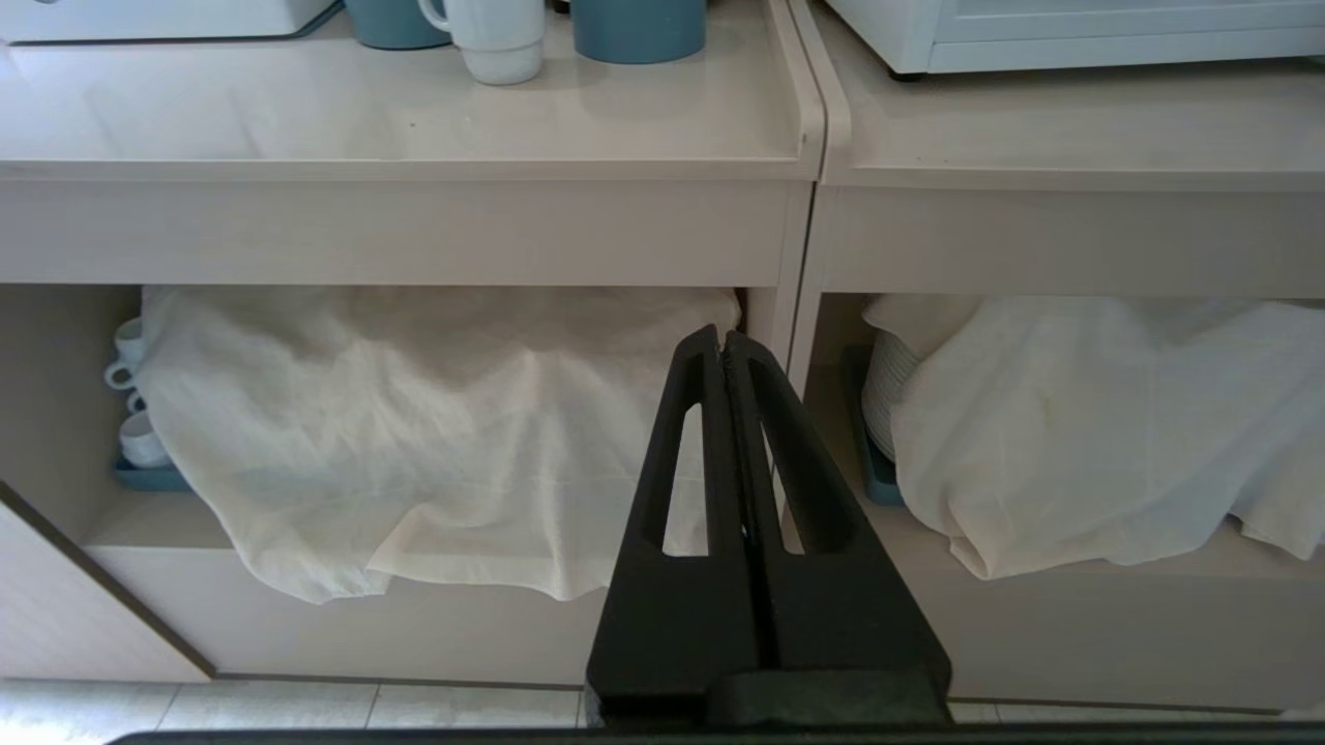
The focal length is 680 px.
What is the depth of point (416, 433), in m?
0.761
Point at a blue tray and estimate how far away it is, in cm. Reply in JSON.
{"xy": [876, 467], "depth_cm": 83.7}
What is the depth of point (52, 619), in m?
0.908
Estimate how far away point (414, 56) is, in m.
0.591
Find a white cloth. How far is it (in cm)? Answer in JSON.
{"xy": [407, 425], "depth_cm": 75.7}
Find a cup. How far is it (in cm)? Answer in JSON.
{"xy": [140, 443], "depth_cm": 83.3}
